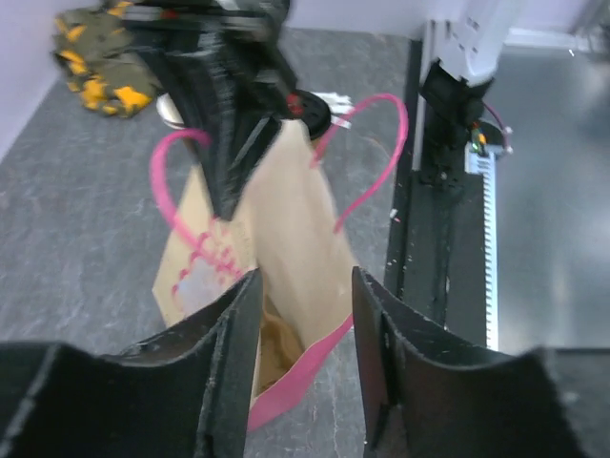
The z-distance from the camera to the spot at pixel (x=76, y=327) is 52.4 centimeters.
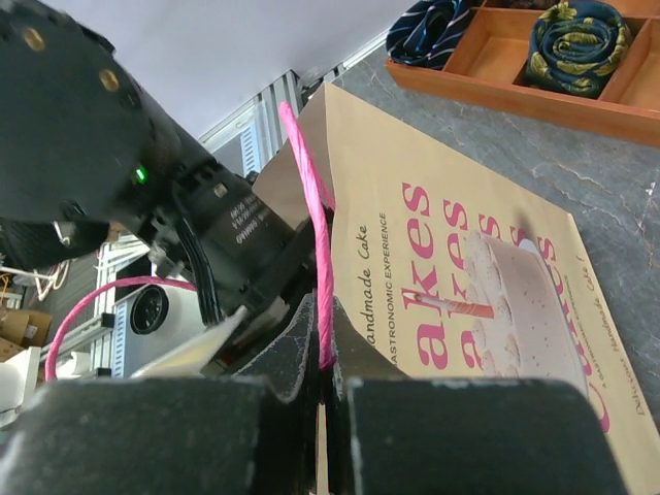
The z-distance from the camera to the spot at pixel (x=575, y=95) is 37.0 centimeters.
